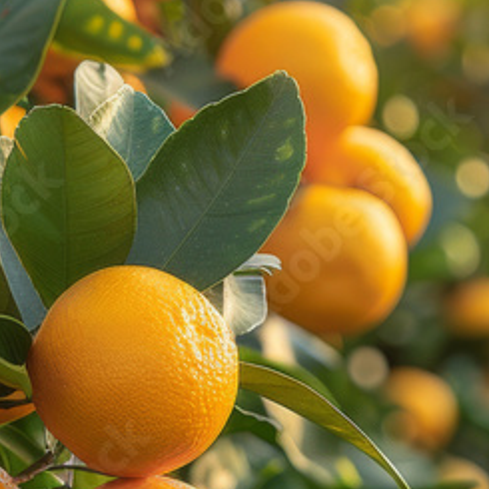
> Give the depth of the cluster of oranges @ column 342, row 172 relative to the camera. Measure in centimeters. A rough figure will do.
84
